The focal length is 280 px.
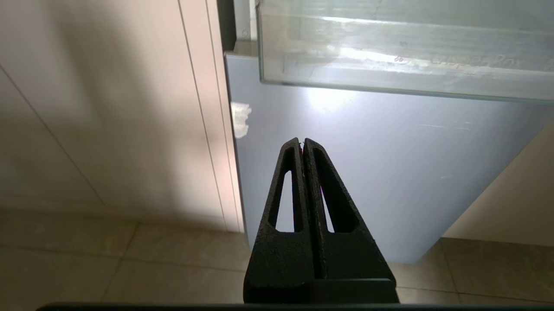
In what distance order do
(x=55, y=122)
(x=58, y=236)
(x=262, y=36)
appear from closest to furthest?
(x=262, y=36), (x=55, y=122), (x=58, y=236)

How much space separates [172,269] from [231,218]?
271 mm

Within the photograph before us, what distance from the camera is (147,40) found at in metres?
0.561

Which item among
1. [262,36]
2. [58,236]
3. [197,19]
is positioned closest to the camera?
[262,36]

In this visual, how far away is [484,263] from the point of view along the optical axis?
992 millimetres

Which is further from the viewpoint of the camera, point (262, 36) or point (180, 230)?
point (180, 230)

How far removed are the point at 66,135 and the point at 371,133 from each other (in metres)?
0.814

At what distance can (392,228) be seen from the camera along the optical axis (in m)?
0.827

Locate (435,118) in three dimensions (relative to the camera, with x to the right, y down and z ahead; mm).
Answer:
(303, -72, 533)

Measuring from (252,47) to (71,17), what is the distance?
36.3 cm

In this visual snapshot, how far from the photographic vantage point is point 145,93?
2.153 ft

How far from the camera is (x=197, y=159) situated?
0.808 m

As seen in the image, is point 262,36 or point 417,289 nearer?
point 262,36

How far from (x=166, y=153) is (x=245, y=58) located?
439 mm

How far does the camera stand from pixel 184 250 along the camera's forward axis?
103.8 cm

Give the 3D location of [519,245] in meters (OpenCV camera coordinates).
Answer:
(0.897, 0.331, 1.028)

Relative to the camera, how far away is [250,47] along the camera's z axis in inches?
19.88

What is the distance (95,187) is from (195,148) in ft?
1.517

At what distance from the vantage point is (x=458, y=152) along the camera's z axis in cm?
58.9

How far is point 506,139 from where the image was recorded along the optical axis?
55.3 cm

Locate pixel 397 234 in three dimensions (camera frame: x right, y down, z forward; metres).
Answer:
(0.369, 0.241, 0.854)

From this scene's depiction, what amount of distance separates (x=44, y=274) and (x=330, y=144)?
3.578 feet
